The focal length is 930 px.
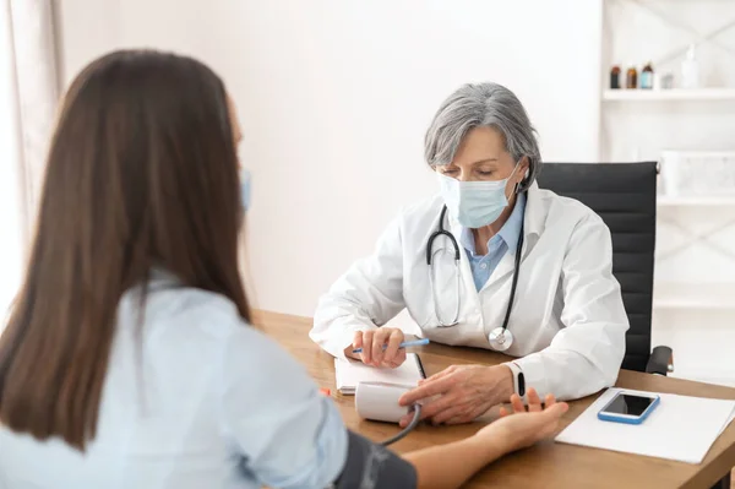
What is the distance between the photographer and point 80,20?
3.28 metres

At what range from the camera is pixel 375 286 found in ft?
6.98

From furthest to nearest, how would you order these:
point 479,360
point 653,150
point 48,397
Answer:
point 653,150, point 479,360, point 48,397

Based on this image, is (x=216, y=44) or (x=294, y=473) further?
(x=216, y=44)

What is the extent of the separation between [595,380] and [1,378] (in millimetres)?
1048

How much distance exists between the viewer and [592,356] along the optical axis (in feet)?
5.54

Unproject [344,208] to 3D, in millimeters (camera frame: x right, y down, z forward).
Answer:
(-90, -141, 3688)

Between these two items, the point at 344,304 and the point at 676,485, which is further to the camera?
the point at 344,304

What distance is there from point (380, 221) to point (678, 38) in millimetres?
1276

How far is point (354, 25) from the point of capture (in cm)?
355

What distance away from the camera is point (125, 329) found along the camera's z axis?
922mm

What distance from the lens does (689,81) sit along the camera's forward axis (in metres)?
3.12

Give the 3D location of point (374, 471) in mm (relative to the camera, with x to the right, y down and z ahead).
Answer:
(7, 248, 1017)

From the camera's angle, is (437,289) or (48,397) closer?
(48,397)

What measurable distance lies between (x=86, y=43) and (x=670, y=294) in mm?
2215

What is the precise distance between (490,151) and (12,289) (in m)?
1.73

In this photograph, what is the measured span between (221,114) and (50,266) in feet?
0.75

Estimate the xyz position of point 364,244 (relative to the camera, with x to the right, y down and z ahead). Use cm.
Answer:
(-1, 0, 370)

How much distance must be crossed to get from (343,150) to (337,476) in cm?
273

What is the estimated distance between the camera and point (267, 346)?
928 millimetres

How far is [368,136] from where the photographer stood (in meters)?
3.61

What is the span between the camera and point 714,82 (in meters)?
3.21

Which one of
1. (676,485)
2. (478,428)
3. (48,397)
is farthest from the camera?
(478,428)
